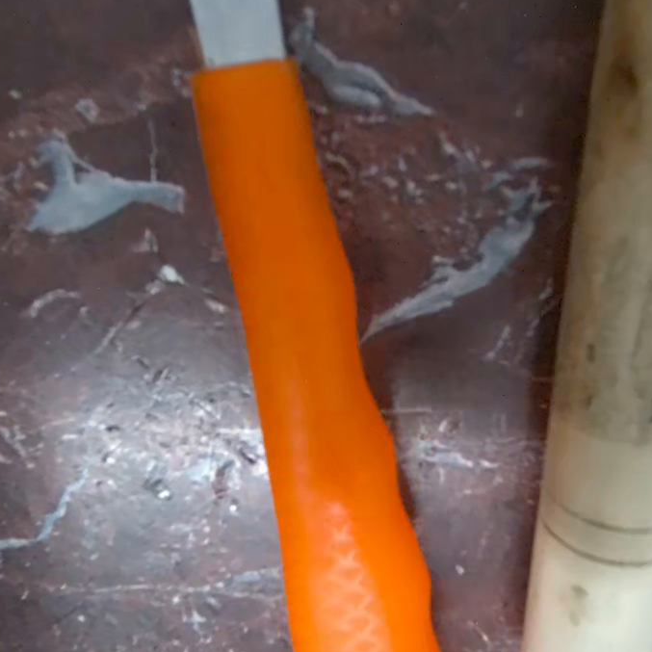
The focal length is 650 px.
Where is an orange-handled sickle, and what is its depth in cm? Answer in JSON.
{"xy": [357, 582], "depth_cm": 11.0}
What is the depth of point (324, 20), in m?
0.096
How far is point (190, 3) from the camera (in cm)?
9.5
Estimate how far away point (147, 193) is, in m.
0.106
